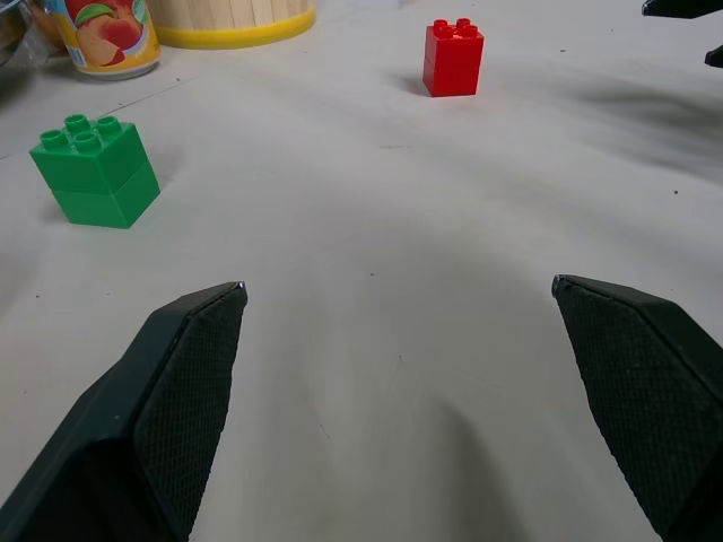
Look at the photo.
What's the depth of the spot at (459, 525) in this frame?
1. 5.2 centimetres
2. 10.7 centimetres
2
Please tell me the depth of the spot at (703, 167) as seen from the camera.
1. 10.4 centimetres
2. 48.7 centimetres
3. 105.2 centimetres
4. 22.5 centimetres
4
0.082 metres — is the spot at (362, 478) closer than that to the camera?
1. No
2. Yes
1
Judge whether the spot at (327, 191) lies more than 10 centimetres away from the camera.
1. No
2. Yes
2
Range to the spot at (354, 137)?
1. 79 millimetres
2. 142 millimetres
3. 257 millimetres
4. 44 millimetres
3
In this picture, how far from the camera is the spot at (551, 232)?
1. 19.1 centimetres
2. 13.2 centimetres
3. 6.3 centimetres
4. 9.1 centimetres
1
